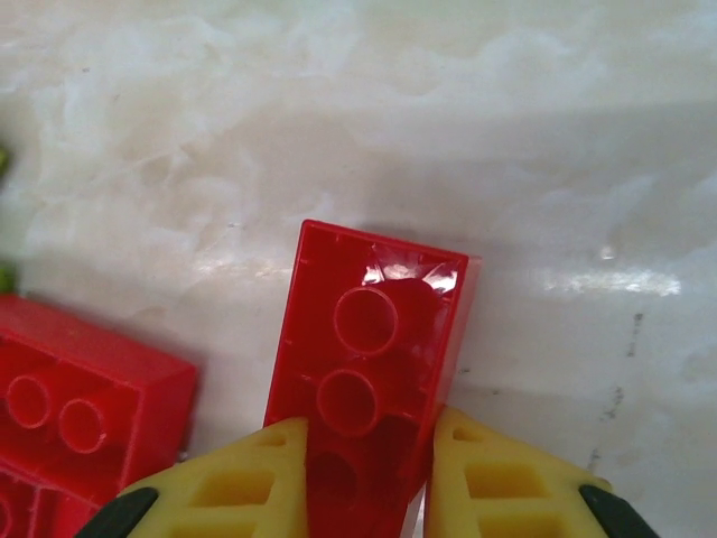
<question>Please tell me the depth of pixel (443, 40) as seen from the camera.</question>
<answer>3.9 inches</answer>
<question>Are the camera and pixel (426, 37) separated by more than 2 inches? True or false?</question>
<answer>True</answer>
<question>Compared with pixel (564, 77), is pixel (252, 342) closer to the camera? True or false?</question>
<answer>False</answer>
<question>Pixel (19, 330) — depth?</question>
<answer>4.1 inches</answer>
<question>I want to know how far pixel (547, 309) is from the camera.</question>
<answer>3.8 inches</answer>
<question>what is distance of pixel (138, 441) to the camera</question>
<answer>3.8 inches</answer>
